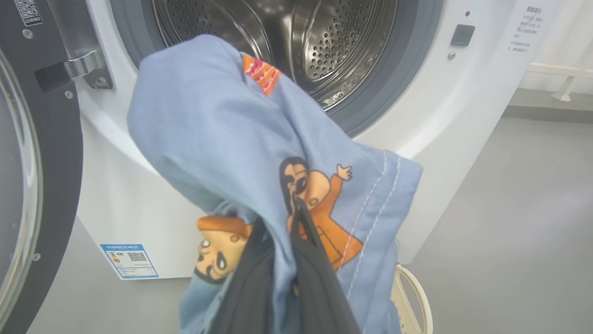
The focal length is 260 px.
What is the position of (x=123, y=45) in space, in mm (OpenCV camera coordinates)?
(-182, -128, 273)

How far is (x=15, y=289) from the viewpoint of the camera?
208 millimetres

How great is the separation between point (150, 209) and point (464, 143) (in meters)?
0.473

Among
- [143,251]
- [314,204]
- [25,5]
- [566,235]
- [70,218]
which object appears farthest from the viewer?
[566,235]

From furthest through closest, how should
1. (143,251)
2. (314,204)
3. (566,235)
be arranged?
(566,235) → (143,251) → (314,204)

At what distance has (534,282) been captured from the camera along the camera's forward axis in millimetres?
579

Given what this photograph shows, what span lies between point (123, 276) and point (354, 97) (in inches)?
21.45

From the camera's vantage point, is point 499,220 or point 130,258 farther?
point 499,220

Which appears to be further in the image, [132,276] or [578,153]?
[578,153]

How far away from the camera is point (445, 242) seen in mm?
658

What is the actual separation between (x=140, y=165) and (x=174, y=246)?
0.182 m

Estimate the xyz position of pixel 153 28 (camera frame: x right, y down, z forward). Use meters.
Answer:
(-0.151, -0.145, 0.274)

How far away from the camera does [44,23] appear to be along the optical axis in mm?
212

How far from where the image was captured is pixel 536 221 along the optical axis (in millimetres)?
741

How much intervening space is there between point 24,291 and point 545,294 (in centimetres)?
89.0

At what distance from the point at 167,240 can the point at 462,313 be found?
1.933 feet

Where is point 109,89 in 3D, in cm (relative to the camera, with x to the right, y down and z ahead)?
(-21.6, -8.9, 29.9)

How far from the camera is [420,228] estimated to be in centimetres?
49.0

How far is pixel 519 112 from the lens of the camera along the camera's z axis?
1.321 metres

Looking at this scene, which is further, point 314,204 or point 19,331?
point 19,331

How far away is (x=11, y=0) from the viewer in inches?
7.18

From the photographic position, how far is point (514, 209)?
77.9cm

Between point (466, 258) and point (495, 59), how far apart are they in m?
0.504
